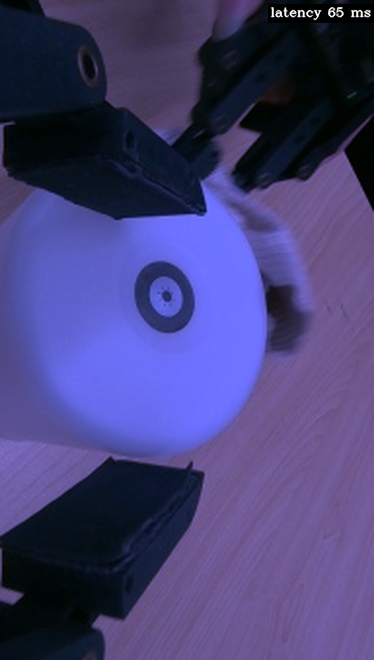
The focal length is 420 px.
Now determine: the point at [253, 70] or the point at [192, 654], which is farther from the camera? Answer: The point at [192, 654].
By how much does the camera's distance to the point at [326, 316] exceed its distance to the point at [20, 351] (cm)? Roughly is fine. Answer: Roughly 29 cm.
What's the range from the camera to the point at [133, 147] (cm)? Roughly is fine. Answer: Roughly 7 cm.
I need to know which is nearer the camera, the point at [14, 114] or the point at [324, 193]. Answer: The point at [14, 114].
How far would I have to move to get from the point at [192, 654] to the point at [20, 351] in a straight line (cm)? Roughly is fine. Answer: Roughly 24 cm.
